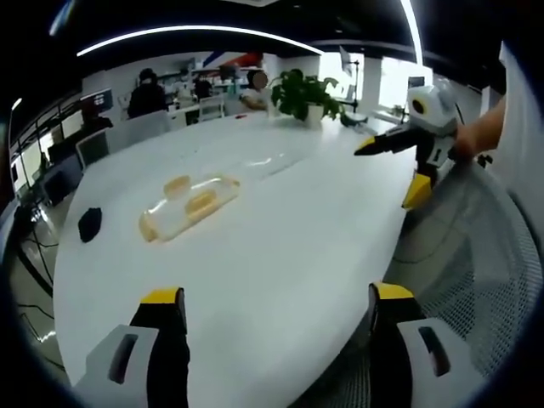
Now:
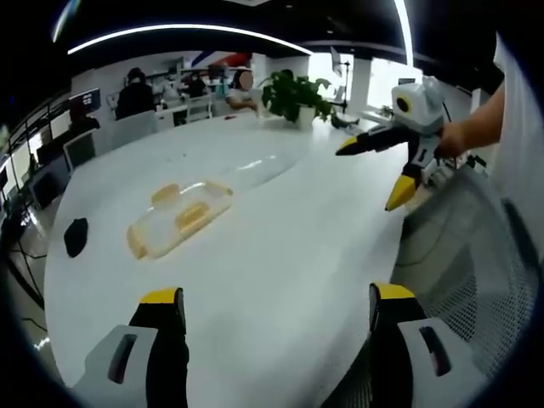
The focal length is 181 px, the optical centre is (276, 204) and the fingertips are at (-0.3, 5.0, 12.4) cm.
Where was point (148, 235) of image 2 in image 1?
[158, 220]
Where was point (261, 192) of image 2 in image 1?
[268, 184]
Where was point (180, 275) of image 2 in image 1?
[188, 262]
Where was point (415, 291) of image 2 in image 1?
[413, 286]
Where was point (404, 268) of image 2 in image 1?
[403, 263]
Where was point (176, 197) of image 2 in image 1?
[186, 187]
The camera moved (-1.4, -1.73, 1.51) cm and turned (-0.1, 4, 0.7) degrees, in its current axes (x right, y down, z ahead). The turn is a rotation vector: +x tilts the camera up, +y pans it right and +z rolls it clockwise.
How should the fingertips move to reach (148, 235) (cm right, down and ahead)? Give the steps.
Match in image 1: (158, 220)
Lens distortion: too large to triangulate
Estimated depth ≈ 23.2 cm
Right of the camera ≈ -20.3 cm
Down from the camera ≈ 4.9 cm
Offset = (right, down, depth) − fingertips = (-20.3, 4.9, 23.2) − (-0.3, 5.0, 12.4) = (-20.0, -0.1, 10.8) cm
Between the fingers? no
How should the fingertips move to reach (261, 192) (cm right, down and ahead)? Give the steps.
Match in image 1: (268, 184)
Lens distortion: small
With the camera's turn undone = (268, 184) rotated by (0.1, -4, -0.7) degrees = (255, 184)
Parallax in y = 184 − 192 = -8 px, too small to triangulate
Estimated depth ≈ 34.4 cm
Right of the camera = (x − centre x) × depth ÷ focal length = (261 − 276) × 34.4 ÷ 181 = -2.9 cm
Down from the camera = (y − centre y) × depth ÷ focal length = (192 − 204) × 34.4 ÷ 181 = -2.3 cm
Offset = (right, down, depth) − fingertips = (-2.9, -2.3, 34.4) − (-0.3, 5.0, 12.4) = (-2.6, -7.3, 22.0) cm
Between the fingers? no
